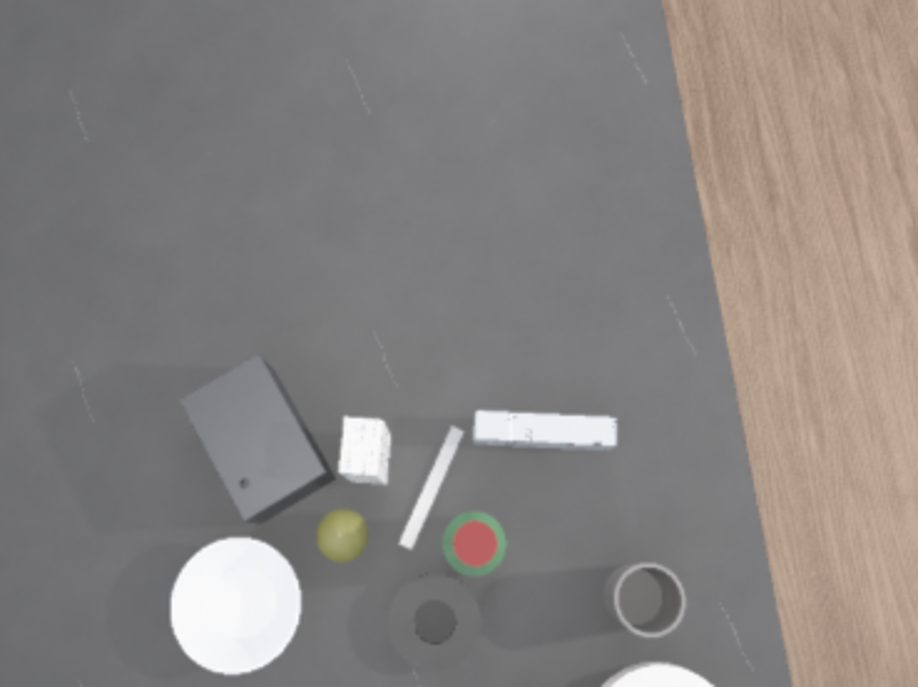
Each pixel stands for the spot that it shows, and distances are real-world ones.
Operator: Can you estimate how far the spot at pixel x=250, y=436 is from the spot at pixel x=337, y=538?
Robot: 10.0 cm
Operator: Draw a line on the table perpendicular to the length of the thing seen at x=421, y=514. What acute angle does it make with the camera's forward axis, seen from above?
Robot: 66°
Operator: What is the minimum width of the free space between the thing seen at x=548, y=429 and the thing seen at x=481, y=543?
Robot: 5.5 cm
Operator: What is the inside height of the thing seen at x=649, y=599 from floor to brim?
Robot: 5.8 cm
